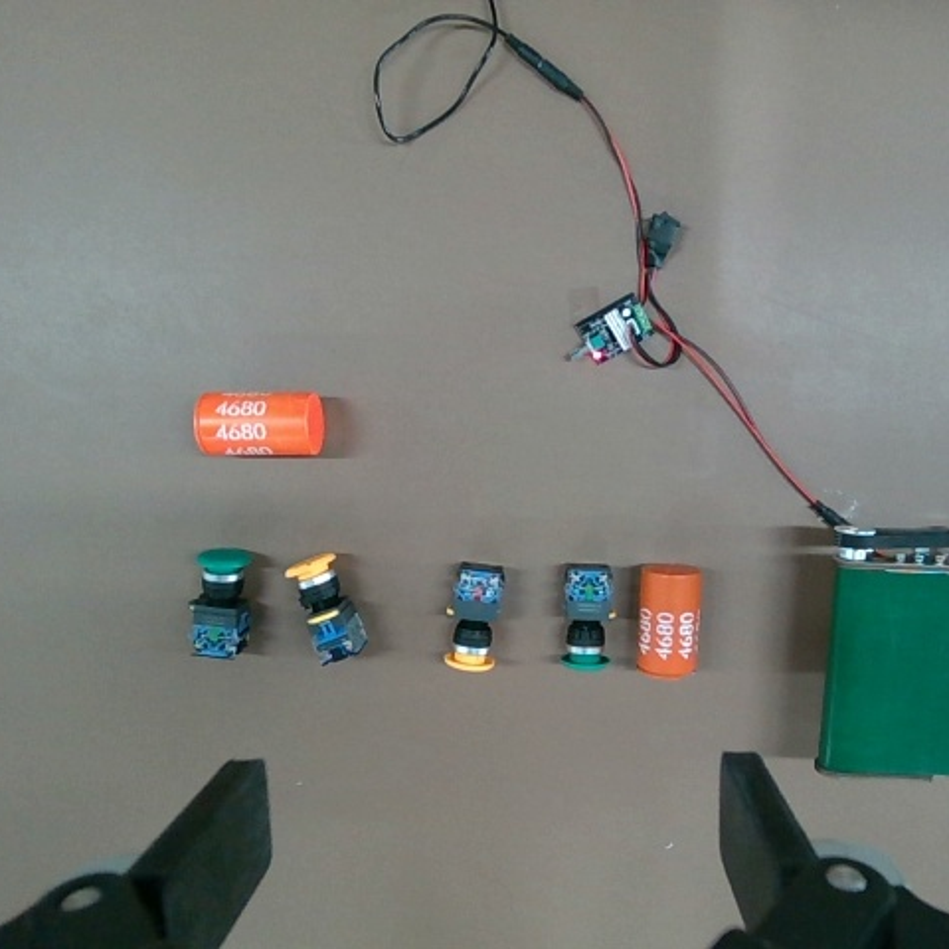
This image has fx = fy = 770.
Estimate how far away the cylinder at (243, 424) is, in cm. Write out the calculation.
Actual size ~ 8.9 cm
Edges: (194, 424), (323, 424)
Size in pixels = 323 - 194 = 129 px
Distance = focal length * actual size / size in pixels = 770 * 8.9 / 129 = 53.1 cm
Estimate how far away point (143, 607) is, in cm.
59.9
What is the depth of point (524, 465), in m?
0.591
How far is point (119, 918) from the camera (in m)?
0.098
